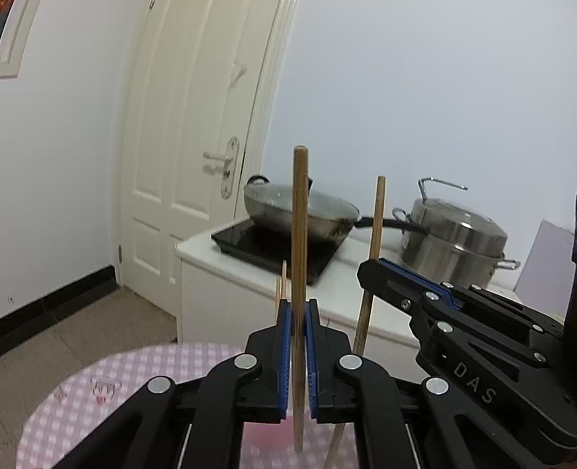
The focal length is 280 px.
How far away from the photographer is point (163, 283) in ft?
4.682

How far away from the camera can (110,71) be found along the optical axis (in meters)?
1.101

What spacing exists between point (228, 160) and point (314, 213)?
578 mm

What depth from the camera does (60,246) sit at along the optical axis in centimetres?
117.4

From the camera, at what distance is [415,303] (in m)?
0.122

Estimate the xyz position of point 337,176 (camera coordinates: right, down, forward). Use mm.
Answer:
(167, -198, 933)

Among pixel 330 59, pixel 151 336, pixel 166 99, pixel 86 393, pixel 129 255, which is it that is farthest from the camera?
pixel 129 255

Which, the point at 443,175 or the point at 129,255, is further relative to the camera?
the point at 129,255

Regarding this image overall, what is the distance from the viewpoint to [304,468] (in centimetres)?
26.6

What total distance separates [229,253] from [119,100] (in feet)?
4.110

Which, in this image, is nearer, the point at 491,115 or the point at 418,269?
the point at 418,269

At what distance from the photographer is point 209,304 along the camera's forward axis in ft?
2.079

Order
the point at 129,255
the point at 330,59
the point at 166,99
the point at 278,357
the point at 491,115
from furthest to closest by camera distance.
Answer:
1. the point at 129,255
2. the point at 166,99
3. the point at 330,59
4. the point at 491,115
5. the point at 278,357

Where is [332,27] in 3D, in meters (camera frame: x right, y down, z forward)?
(0.149, -0.740, 0.794)

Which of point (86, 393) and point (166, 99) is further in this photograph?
point (166, 99)

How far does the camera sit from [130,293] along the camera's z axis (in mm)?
1546

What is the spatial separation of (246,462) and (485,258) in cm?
60.1

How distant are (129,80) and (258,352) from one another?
163.9 cm

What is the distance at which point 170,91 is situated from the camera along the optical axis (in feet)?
3.608

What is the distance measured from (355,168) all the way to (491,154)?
1.578 feet

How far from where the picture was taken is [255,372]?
7.5cm

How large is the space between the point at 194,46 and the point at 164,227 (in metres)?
0.887

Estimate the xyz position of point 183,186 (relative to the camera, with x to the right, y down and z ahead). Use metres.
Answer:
(-0.474, -0.218, 1.195)
